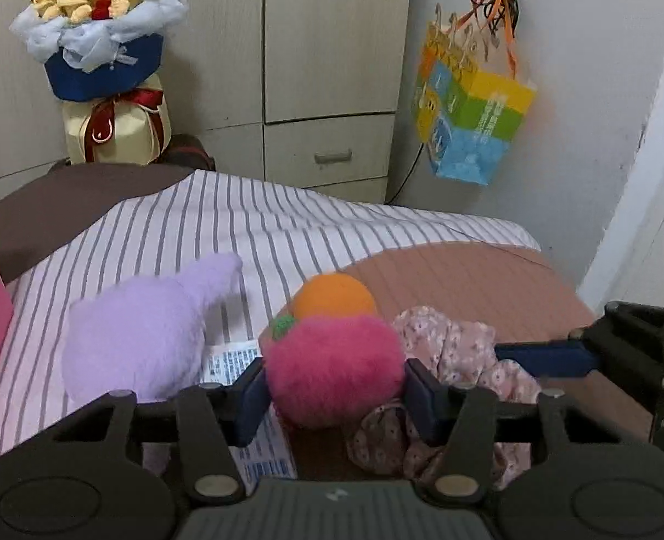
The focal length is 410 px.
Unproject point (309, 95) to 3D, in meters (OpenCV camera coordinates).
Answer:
(-0.051, -0.390, 0.858)

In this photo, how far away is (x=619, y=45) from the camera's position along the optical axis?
36.6 centimetres

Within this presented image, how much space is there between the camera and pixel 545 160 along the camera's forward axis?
1.793ft

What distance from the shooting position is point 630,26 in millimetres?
338

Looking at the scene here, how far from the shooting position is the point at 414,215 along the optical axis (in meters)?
0.348

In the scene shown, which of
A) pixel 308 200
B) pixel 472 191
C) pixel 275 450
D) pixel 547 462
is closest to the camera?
pixel 547 462

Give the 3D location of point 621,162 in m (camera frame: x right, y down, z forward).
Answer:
(0.371, -0.138, 0.416)

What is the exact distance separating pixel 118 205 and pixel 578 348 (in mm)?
312

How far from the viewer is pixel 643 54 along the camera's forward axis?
337 mm

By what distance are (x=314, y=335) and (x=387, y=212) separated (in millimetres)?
237

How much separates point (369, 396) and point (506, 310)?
141mm

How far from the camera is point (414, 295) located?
0.243m

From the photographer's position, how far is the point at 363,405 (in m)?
0.139

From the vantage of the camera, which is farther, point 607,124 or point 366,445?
point 607,124

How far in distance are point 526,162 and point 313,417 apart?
0.593 meters

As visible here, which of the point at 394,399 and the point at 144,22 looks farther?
the point at 144,22

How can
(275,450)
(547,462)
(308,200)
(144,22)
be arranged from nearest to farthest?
(547,462), (275,450), (308,200), (144,22)

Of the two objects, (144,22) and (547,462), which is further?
(144,22)

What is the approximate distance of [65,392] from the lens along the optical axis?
16.3 centimetres

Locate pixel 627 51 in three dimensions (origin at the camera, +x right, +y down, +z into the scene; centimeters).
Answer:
(37.1, -27.5, 35.8)

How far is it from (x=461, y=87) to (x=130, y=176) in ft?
1.526

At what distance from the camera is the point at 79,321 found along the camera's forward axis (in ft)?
0.513

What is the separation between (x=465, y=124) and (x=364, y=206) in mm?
290
